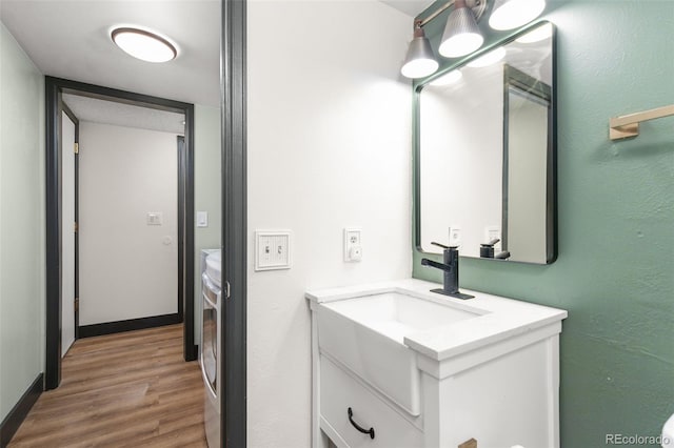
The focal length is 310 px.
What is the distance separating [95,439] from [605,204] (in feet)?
8.18

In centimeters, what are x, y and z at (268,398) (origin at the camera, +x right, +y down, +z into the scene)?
(-24, 61, 108)

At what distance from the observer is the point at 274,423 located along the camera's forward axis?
1.09 m

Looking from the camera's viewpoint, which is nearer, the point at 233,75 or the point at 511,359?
the point at 511,359

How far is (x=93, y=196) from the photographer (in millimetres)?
3051

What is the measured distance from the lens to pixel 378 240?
1.34m

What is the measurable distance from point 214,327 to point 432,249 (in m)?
1.04

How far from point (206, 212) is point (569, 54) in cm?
253

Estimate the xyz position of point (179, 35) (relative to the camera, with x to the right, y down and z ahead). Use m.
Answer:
(-0.85, -1.02, 1.66)

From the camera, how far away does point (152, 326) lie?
331cm

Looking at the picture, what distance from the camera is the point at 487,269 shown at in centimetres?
115

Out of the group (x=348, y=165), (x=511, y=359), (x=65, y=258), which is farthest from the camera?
(x=65, y=258)

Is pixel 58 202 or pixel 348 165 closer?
pixel 348 165

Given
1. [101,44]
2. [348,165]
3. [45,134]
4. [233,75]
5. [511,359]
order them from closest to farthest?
[511,359], [233,75], [348,165], [101,44], [45,134]

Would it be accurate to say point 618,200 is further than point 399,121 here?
No

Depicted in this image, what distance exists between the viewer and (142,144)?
10.7 feet

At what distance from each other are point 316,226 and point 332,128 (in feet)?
1.29

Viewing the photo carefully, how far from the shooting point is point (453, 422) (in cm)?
66

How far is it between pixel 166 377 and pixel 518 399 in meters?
2.38

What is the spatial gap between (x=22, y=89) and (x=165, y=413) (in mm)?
2090

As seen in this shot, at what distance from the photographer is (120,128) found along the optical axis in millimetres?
3176

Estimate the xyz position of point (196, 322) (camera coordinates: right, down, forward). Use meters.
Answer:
(-1.20, 0.84, 2.62)

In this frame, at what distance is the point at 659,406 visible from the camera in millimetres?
750
